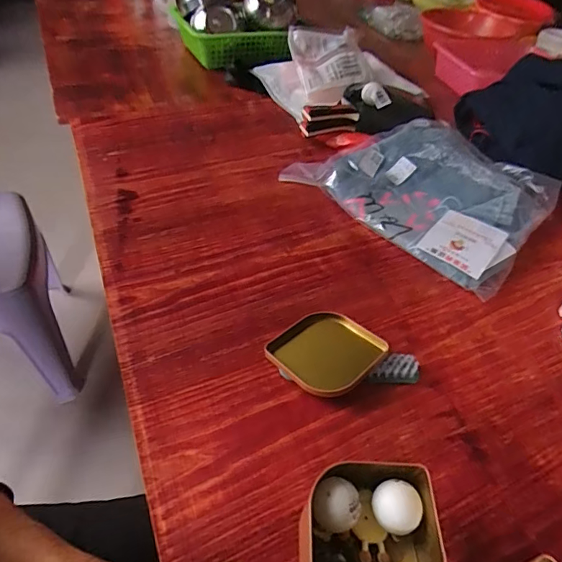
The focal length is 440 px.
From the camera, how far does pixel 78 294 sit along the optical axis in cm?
116.4

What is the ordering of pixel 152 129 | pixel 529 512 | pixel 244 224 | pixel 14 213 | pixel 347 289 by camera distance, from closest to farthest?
pixel 529 512 → pixel 347 289 → pixel 244 224 → pixel 152 129 → pixel 14 213

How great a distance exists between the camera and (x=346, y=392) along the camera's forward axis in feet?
1.448

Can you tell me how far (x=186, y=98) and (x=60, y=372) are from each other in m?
0.611

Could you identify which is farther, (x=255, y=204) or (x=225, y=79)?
(x=225, y=79)

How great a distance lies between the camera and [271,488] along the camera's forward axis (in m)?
0.392

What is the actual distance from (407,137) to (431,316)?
323 mm

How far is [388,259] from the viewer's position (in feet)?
1.998

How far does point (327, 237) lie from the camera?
2.061 feet

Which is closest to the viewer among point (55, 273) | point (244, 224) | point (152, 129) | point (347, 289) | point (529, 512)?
point (529, 512)

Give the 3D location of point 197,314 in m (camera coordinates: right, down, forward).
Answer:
(-0.097, 0.038, 0.515)

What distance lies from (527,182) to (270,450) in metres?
0.572

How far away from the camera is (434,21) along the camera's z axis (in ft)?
4.003

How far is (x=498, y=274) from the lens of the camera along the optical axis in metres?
0.583

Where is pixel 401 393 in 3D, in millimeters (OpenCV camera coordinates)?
(127, 119, 469)

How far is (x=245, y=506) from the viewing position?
382 mm

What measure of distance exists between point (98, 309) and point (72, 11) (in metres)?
0.847

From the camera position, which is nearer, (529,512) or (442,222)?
(529,512)

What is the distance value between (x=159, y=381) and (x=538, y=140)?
68.3 centimetres

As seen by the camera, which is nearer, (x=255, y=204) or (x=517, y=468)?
(x=517, y=468)

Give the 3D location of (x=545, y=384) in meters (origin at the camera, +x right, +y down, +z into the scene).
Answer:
(0.296, 0.116, 0.495)

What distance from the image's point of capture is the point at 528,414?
0.465m

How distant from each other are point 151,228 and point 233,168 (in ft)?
0.628
